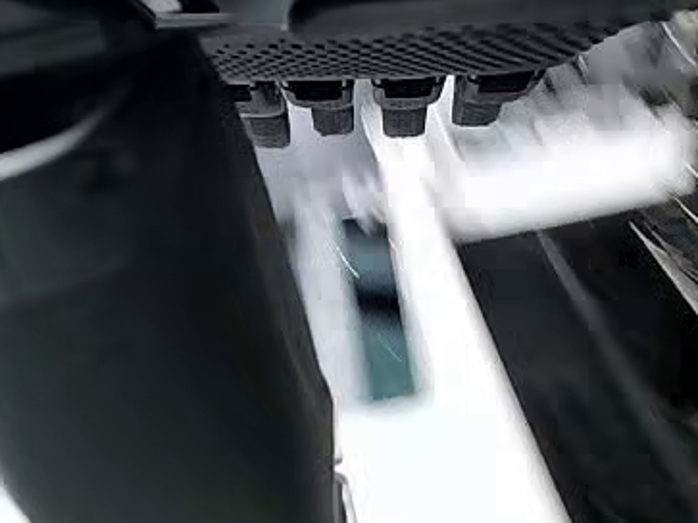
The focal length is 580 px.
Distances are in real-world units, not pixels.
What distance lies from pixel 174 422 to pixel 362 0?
44 mm

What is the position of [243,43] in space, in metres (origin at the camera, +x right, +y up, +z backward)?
(-0.014, 0.029, -0.075)

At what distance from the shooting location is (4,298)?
0.152 feet

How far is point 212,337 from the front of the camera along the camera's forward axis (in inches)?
2.15

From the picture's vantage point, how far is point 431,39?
76 mm

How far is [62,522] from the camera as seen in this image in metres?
0.057

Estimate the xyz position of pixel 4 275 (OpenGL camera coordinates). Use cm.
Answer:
(-2.7, -0.1, -4.6)

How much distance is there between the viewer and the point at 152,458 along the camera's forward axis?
56mm

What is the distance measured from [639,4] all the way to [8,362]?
0.066 m

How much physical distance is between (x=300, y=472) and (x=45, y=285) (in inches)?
1.39

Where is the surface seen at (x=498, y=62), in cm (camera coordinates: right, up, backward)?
(2.2, 3.0, -8.5)

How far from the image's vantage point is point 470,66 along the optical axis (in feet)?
0.291

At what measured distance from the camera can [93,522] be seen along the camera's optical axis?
0.189 ft

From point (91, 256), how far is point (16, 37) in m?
0.019

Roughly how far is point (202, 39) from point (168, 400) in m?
0.040

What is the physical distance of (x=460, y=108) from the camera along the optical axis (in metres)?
0.135

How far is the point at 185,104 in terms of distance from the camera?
2.01 inches
